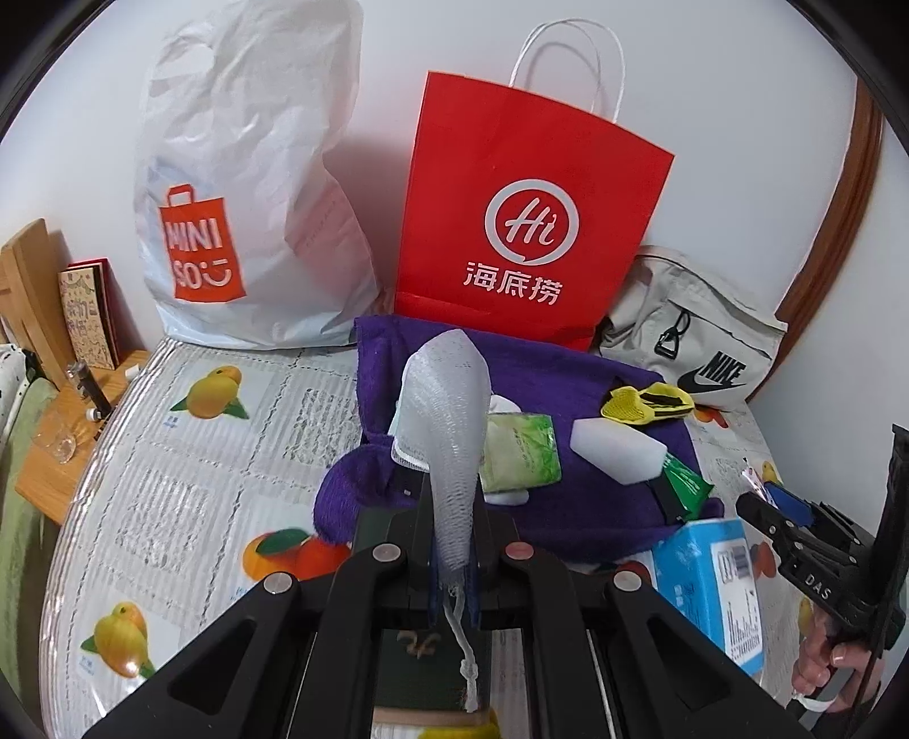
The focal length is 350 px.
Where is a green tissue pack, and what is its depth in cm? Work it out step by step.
Location: (520, 455)
Edge pixels: (512, 413), (522, 488)
Size in pixels = √((522 − 512)² + (488 − 413)²) = 76 px
Physical size ≈ 5.7 cm
Depth = focal length × physical size / size in pixels = 350 × 5.7 / 76 = 26.2 cm
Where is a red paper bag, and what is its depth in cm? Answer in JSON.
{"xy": [529, 228], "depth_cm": 28.0}
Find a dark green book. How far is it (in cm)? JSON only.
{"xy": [424, 671], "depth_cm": 12.9}
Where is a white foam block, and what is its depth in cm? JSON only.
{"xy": [617, 452], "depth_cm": 26.7}
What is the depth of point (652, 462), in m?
0.251
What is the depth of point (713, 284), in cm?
31.6
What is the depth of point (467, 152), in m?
0.234
